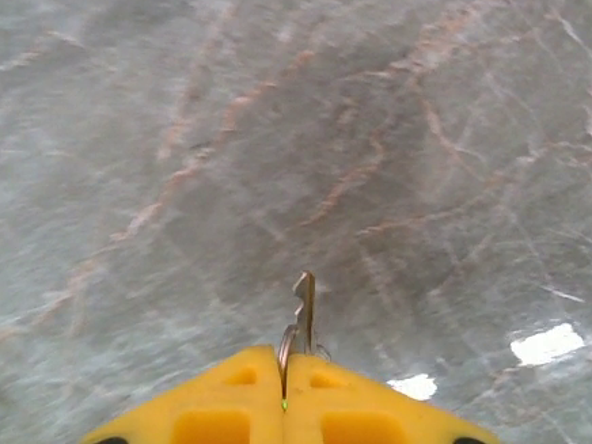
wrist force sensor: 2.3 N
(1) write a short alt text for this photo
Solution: a yellow gripper pinching a metal key over a grey marbled surface.
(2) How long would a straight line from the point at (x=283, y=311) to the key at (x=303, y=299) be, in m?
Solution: around 0.005 m
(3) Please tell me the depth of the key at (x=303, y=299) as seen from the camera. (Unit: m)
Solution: around 0.115 m
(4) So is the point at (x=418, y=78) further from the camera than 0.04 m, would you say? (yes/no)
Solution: yes
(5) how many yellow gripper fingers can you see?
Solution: two fingers
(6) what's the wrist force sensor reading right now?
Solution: the wrist force sensor reads 2.3 N.
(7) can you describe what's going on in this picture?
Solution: a yellow gripper at the bottom of the view is holding a small metal key between its fingers. behind it is a shiny grey stone-like surface with pinkish-orange and white veins. a couple of bright light reflections show up toward the lower right.
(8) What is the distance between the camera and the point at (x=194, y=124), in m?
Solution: around 0.109 m
